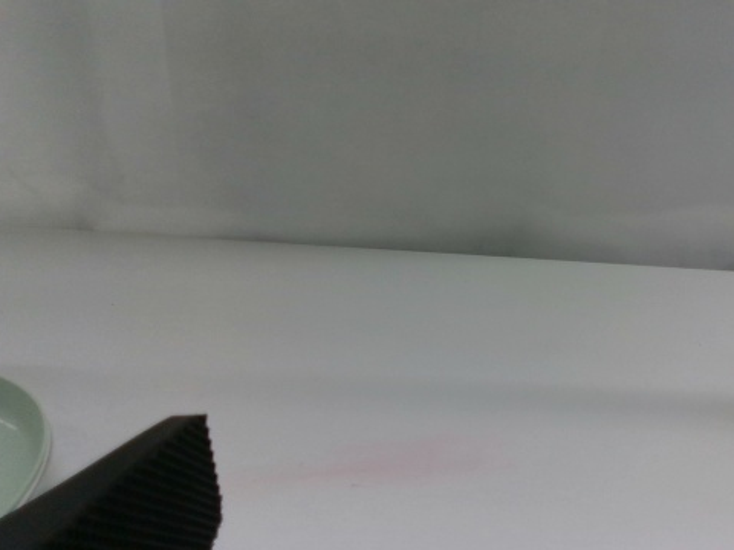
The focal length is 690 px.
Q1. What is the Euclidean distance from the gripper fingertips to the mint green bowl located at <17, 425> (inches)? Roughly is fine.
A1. 14

